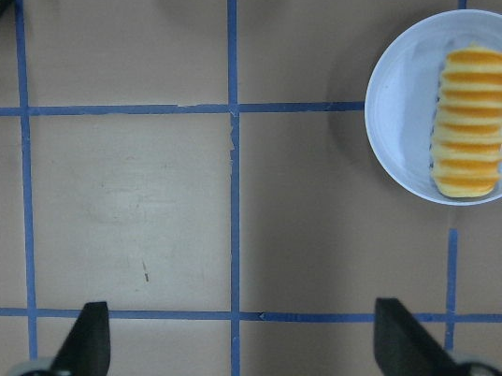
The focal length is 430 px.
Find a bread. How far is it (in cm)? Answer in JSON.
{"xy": [465, 123], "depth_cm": 43.4}
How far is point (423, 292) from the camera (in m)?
0.486
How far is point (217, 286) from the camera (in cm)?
50.0
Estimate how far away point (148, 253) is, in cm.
50.2
